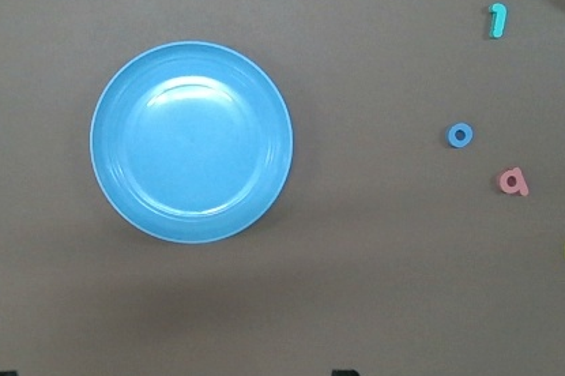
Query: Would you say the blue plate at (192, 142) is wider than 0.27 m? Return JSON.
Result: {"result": false}
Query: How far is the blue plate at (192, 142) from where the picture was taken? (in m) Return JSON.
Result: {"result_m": 0.533}
